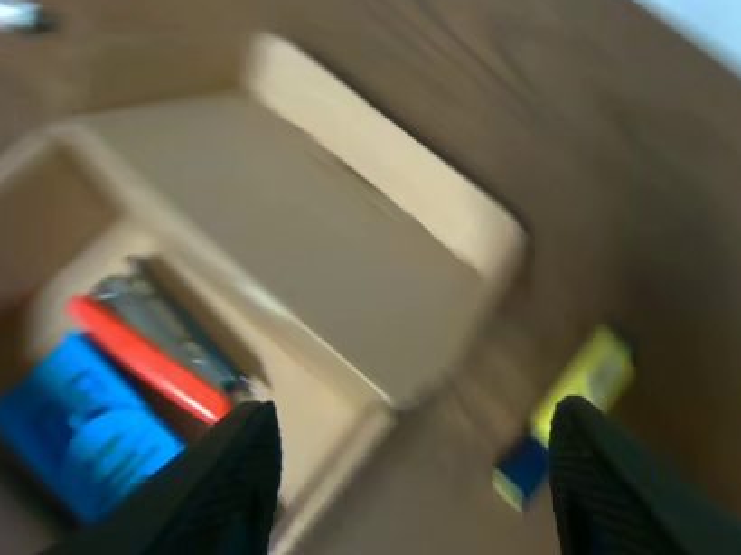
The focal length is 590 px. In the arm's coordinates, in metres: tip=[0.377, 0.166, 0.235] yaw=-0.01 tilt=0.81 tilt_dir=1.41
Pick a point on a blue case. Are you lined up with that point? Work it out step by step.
Blue case: at (76, 422)
Where the gripper would land if it went straight down: (355, 450)
Gap right in the image ~ -0.132 m
Gap up in the image ~ 0.012 m
Image right, in the arm's axes = (cos(yaw), sin(yaw)) = (cos(-0.01), sin(-0.01)) = (1.000, -0.010)
Image up, in the arm's axes = (-sin(yaw), cos(yaw)) = (0.010, 1.000)
Move = gap right * image right + gap up * image up = -0.132 * (1.000, -0.010) + 0.012 * (0.010, 1.000) = (-0.132, 0.013) m
New position = tip + move = (0.377, 0.166) + (-0.132, 0.013) = (0.245, 0.179) m
Distance to move = sqrt((-0.132)**2 + 0.013**2) = 0.133 m
Lined up (within 0.02 m)? 0.133 >= 0.02, so no
